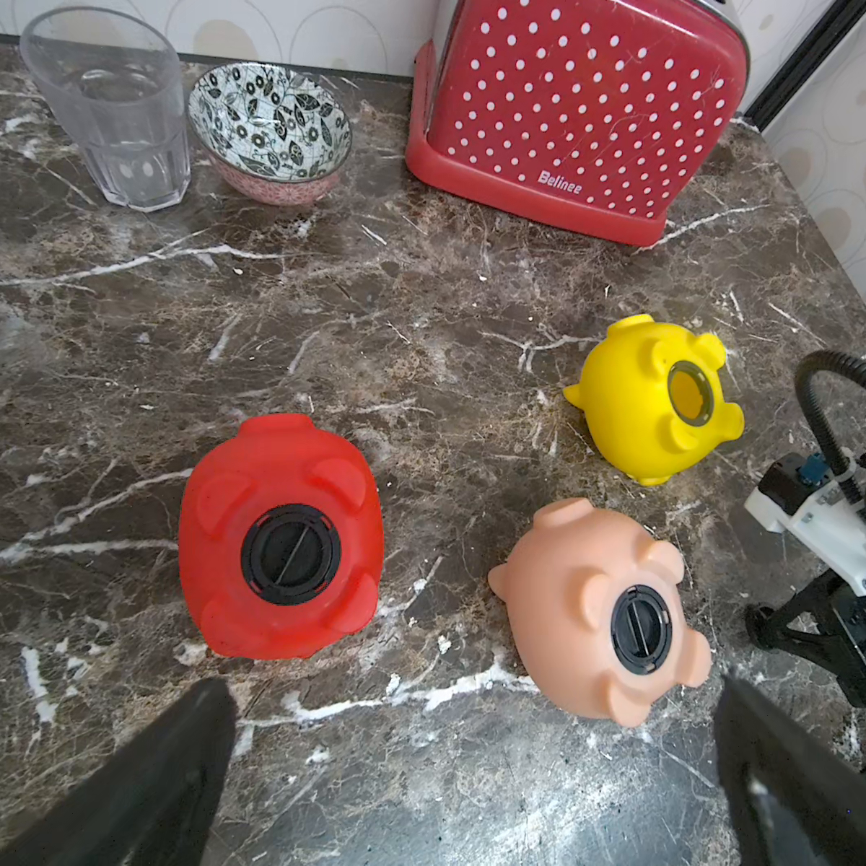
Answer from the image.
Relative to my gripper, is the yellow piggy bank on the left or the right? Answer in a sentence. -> Relative to the gripper, the yellow piggy bank is on the right.
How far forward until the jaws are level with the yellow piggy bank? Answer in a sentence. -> Looking down the gripper's axis, the fingertips are behind the yellow piggy bank by 25.0 centimeters.
